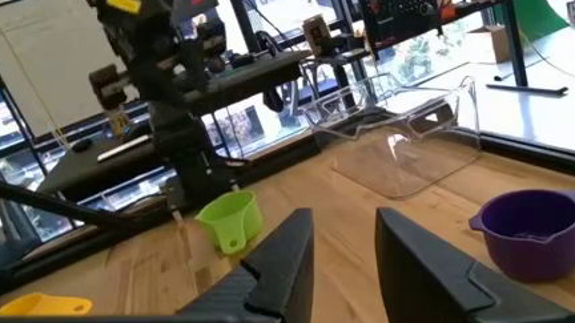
1. Suppose a sheet of paper hides the photo's right half. Would most of the purple measuring cup at x=531, y=221 be hidden?
yes
2. By the rule that equal-sized things look smaller with distance, which of two equal-sized objects at these positions would seem largest, the purple measuring cup at x=531, y=221 or the green cup at x=229, y=218?
the purple measuring cup
3. If the purple measuring cup at x=531, y=221 were pushed directly away from the centre of the photo, which way would it move in the image, right or left?
right
